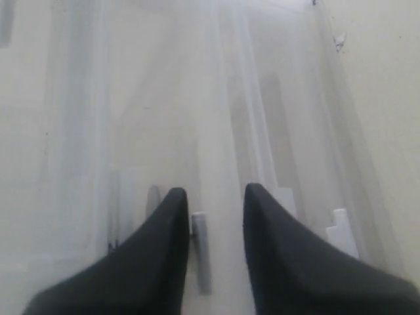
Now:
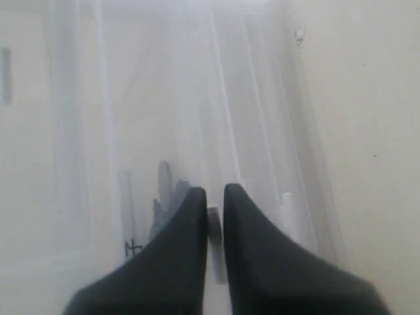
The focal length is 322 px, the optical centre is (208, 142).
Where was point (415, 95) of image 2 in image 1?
out of view
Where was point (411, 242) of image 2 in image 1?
out of view
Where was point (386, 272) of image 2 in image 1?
out of view
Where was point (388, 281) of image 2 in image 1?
out of view
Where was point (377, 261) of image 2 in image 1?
out of view
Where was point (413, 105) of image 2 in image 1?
out of view
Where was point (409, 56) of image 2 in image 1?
out of view
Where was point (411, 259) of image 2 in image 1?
out of view
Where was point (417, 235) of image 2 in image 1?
out of view
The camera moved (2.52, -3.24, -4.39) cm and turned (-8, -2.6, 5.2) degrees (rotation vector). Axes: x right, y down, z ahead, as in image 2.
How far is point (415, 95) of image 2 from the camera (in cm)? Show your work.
Match in image 1: out of view, so can't triangulate
Depth ≈ 15.8 cm
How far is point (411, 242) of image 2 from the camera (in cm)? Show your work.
Match in image 1: out of view, so can't triangulate
Depth ≈ 16.2 cm
